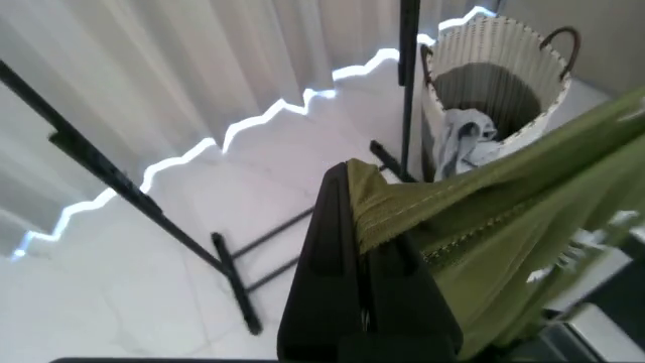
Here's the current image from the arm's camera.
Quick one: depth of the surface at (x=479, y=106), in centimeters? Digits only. 119.1
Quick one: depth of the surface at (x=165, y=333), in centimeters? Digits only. 105.4
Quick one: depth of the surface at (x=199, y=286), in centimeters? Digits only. 112.8
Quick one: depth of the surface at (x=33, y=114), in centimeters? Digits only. 105.8
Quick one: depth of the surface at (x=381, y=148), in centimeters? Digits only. 128.8
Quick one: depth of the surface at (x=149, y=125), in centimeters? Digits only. 131.2
